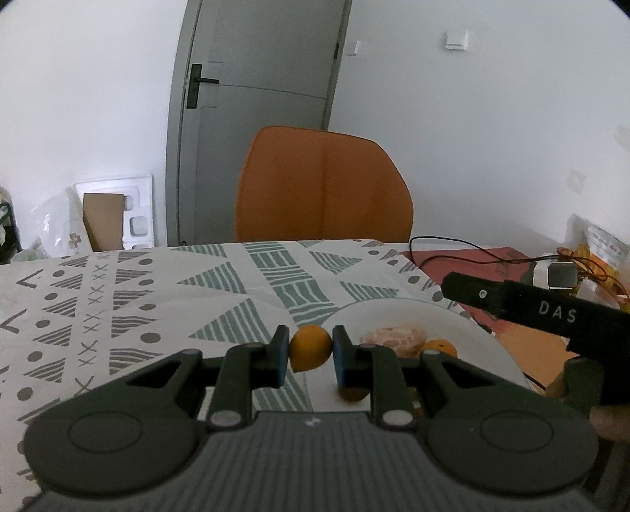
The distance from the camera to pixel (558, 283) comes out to 43 cm.
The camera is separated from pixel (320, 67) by 138 cm.
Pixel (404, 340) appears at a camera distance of 25 cm.
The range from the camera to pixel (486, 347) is 25 cm.
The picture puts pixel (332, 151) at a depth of 71 cm.
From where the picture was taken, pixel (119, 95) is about 103 cm away.
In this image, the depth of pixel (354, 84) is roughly 131 cm.
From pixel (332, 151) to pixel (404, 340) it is 58 cm.
